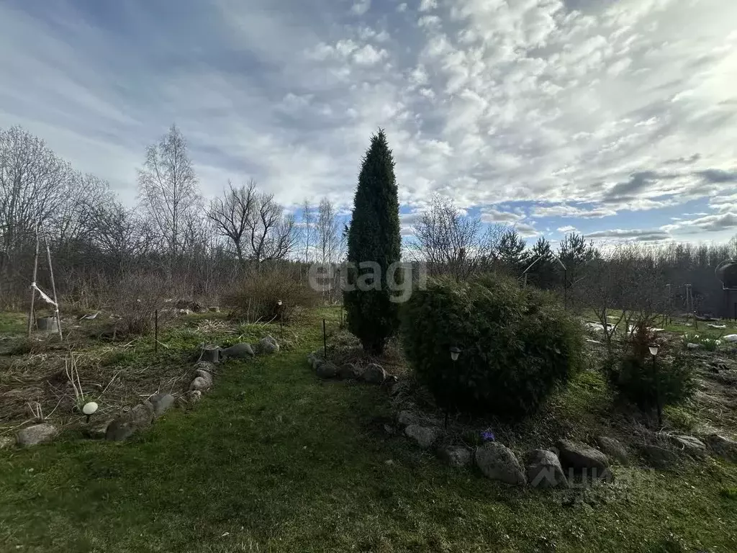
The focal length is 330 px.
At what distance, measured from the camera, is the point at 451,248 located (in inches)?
391

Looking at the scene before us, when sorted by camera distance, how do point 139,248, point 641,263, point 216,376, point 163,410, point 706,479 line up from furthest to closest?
point 139,248 → point 641,263 → point 216,376 → point 163,410 → point 706,479

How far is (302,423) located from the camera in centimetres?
362

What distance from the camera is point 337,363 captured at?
5363mm

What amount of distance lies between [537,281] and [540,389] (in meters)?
12.3

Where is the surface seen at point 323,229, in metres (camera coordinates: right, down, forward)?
(-3.39, -3.55, 24.92)

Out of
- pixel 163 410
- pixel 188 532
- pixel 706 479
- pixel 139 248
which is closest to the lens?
pixel 188 532

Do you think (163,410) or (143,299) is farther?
(143,299)

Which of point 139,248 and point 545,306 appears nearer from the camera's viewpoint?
point 545,306

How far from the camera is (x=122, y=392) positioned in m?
4.18

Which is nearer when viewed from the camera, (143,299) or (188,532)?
(188,532)

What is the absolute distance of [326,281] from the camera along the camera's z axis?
12.9 m

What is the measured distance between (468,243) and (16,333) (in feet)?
36.1

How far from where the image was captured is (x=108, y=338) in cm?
615

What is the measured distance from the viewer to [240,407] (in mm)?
3992

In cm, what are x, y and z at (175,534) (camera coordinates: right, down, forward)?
(-122, 164, 210)

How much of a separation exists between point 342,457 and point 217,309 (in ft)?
27.6

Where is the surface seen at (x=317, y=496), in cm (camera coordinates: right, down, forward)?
(-39, 166, 250)

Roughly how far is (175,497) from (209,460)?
0.49 m

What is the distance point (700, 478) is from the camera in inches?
115

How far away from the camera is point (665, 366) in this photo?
3.78 meters

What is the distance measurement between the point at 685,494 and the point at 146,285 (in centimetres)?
852

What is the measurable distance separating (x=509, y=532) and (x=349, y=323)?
389 cm
